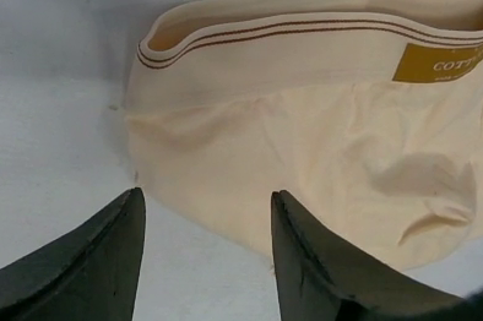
I need to center on the yellow label located at [422, 64]. Shift left or right? Tell me briefly.
Looks like right.

How far is the cloth located at [425, 103] laterally from where the fingertips are? Round it. Tell me briefly.
Roughly 11 cm to the right.

Please estimate how far the yellow label located at [422, 64] lies ahead of the gripper tips along its pointing axis. Round it. Tell me briefly.
The yellow label located at [422, 64]: 8 cm.

Checking: how far is the cloth located at [425, 103] from my camera right now? Round it. Answer in a sentence.
The camera is 25 cm from the cloth located at [425, 103].

